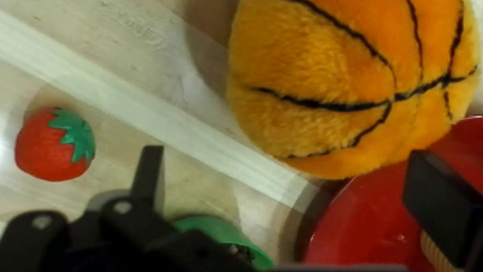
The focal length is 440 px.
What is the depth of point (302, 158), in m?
0.240
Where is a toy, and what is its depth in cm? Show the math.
Position in the image: (355, 55)
Edge pixels: (226, 94), (473, 10)
Size in the image = √((473 - 226)² + (94 - 10)²) = 261 px
True size ≈ 13.0 cm
Distance = focal length × true size / size in the image = 440 × 13.0 / 261 = 21.9 cm
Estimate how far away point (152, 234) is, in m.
0.102
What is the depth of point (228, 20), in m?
0.287
